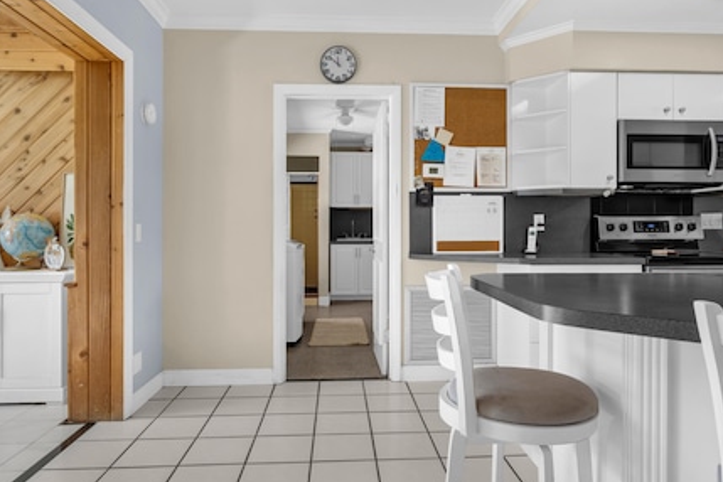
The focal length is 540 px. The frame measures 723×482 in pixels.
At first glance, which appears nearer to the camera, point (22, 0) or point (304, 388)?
point (22, 0)

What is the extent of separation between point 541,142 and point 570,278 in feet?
6.71

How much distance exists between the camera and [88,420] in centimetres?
310

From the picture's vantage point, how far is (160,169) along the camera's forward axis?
3677 mm

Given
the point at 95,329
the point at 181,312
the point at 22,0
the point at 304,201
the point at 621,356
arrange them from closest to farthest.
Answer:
the point at 621,356 < the point at 22,0 < the point at 95,329 < the point at 181,312 < the point at 304,201

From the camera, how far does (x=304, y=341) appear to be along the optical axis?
503cm

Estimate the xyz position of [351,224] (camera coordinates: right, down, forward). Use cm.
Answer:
(-13, -24, 792)

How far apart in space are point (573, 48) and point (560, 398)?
2.76 m

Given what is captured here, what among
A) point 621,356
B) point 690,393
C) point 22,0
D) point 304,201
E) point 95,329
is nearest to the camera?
point 690,393

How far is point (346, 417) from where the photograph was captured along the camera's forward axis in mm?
3075

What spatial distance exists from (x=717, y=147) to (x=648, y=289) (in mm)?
2481

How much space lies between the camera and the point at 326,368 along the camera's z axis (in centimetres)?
409

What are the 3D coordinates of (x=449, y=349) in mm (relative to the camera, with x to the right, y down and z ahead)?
(263, 323, 1601)

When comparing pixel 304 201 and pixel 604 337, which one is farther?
pixel 304 201

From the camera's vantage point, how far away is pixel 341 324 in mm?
5816

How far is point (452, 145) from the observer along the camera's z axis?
375 centimetres

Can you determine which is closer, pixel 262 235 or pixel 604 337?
pixel 604 337

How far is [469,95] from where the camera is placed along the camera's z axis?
3.74 m

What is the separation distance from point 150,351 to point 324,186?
13.7ft

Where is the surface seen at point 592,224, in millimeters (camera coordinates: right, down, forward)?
(1674, -117, 3817)

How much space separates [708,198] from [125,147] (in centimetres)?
392

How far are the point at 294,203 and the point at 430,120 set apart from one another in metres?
4.14

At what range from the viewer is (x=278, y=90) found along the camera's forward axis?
3.72m
